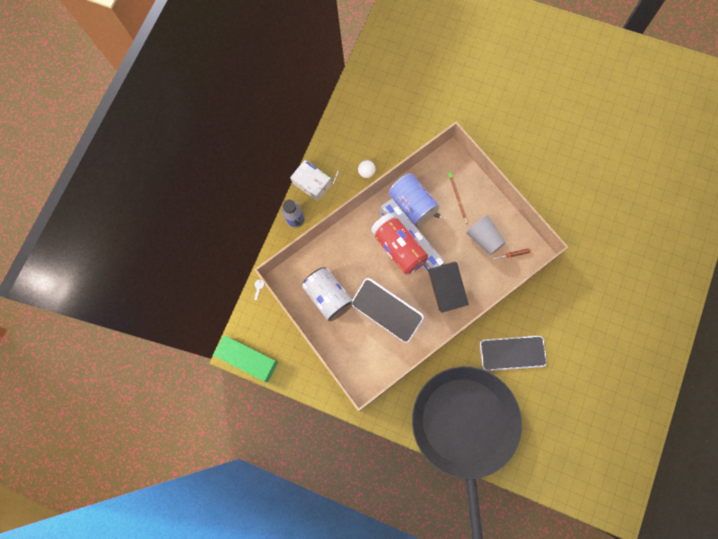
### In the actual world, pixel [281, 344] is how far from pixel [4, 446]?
1.5 m

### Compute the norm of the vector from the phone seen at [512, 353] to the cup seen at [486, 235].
0.3 m

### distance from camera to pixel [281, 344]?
1.4 m

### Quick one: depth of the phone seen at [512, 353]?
1.4 m

